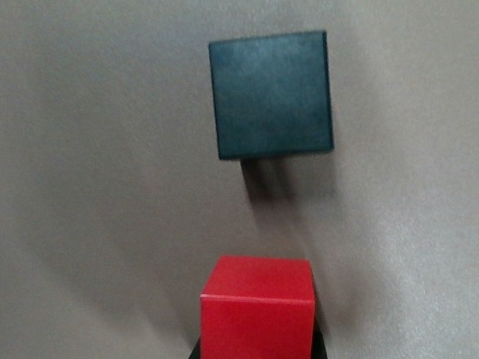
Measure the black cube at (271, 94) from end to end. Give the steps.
Physical size ≈ 3.1 cm
Endpoints: (267, 37), (277, 156)
Size in pixels = √((277 - 267)² + (156 - 37)²) = 119 px
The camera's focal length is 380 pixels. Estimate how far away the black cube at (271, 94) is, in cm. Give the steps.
Distance from the camera = focal length × physical size / size in pixels = 380 × 3.1 / 119 = 9.9 cm
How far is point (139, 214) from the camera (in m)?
0.152
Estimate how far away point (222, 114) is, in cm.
10.3
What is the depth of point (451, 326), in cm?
14.9
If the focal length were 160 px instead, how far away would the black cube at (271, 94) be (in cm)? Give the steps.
Distance from the camera = focal length × physical size / size in pixels = 160 × 3.1 / 119 = 4.2 cm
